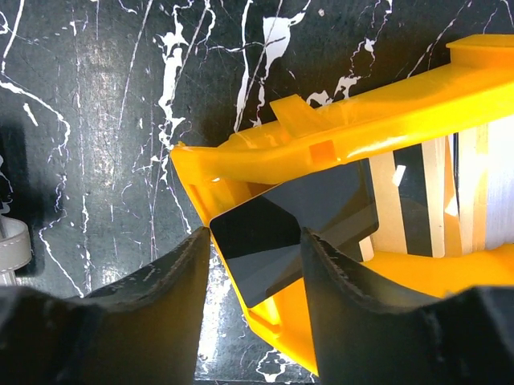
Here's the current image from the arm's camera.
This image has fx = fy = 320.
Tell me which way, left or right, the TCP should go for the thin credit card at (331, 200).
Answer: right
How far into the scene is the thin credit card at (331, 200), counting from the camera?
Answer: 15.8 centimeters
